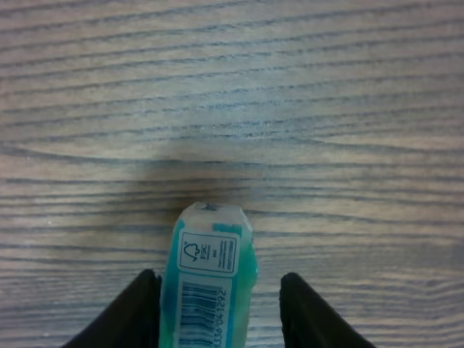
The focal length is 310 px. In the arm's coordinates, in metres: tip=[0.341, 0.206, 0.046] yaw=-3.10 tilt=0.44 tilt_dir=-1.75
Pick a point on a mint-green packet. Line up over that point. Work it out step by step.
Mint-green packet: at (211, 271)
Spot straight below the gripper: (228, 287)
Error right in the picture ≈ -0.006 m
Error up in the picture ≈ 0.008 m
Picture right, in the arm's axes = (cos(yaw), sin(yaw)) = (cos(-3.10), sin(-3.10)) = (-0.999, -0.042)
Picture up, in the arm's axes = (-sin(yaw), cos(yaw)) = (0.042, -0.999)
Move = error right × picture right + error up × picture up = -0.006 × (-0.999, -0.042) + 0.008 × (0.042, -0.999) = (0.006, -0.008) m
Goal = tip + move = (0.341, 0.206) + (0.006, -0.008) = (0.347, 0.198) m
Length of the move = √(0.006² + (-0.008)²) = 0.010 m
Lined up before the move (within 0.02 m)? 0.010 < 0.02, so yes
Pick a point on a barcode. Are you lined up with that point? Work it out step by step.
Barcode: at (200, 300)
Spot straight below the gripper: (228, 287)
Error right in the picture ≈ -0.008 m
Error up in the picture ≈ 0.000 m
Picture right, in the arm's axes = (cos(yaw), sin(yaw)) = (cos(-3.10), sin(-3.10)) = (-0.999, -0.042)
Picture up, in the arm's axes = (-sin(yaw), cos(yaw)) = (0.042, -0.999)
Move = error right × picture right + error up × picture up = -0.008 × (-0.999, -0.042) + 0.000 × (0.042, -0.999) = (0.008, 0.000) m
Goal = tip + move = (0.341, 0.206) + (0.008, 0.000) = (0.349, 0.206) m
Length of the move = √(0.008² + 0.000²) = 0.008 m
Lined up (within 0.02 m)? 0.008 < 0.02, so yes
